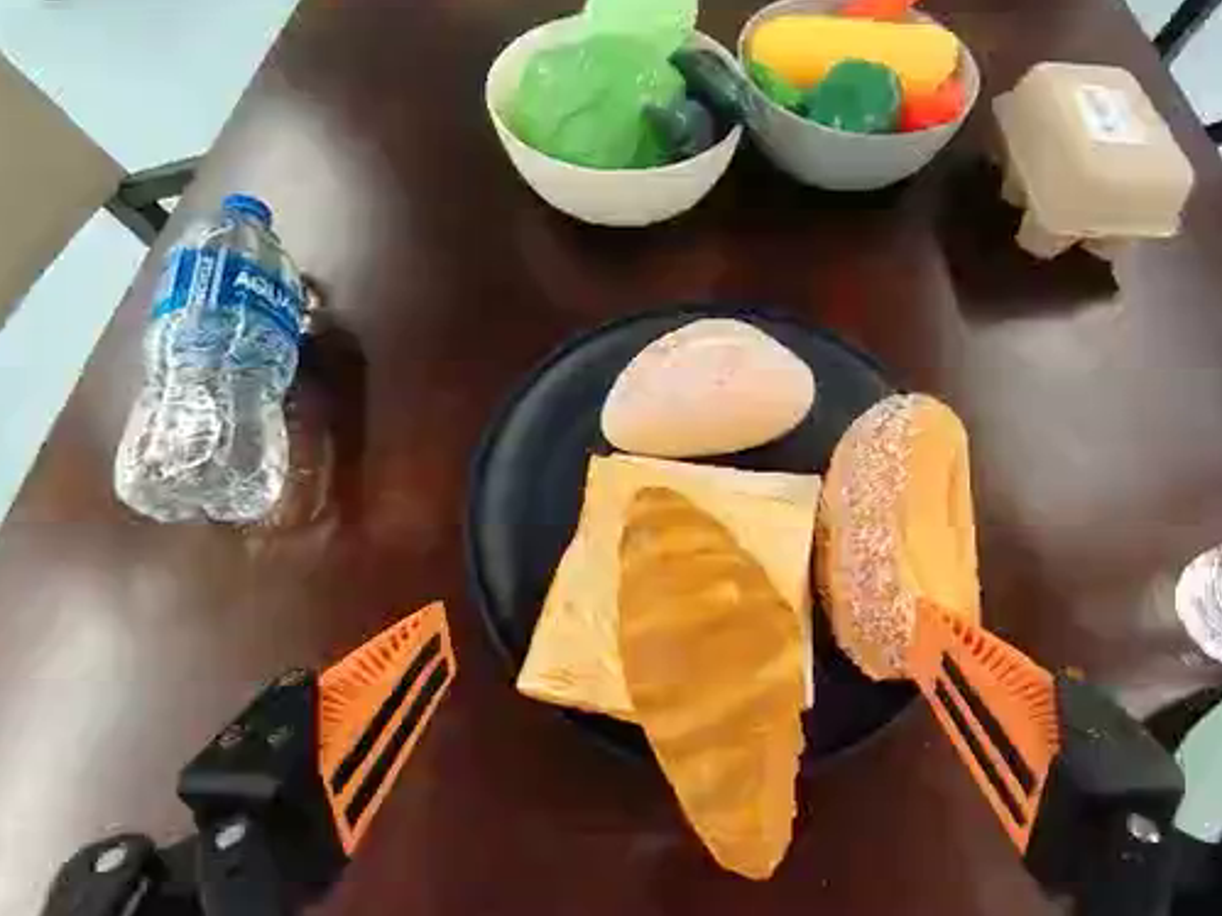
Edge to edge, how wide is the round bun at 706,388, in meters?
Around 0.066 m, I'd say.
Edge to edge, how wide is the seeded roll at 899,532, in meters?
Around 0.068 m, I'd say.
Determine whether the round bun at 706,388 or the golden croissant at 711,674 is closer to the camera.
Pretty sure it's the golden croissant.
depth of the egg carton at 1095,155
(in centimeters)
It's about 36.0 cm away.
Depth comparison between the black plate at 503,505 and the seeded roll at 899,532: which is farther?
I'd go with the black plate.
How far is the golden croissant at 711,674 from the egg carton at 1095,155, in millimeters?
The distance is about 401 mm.
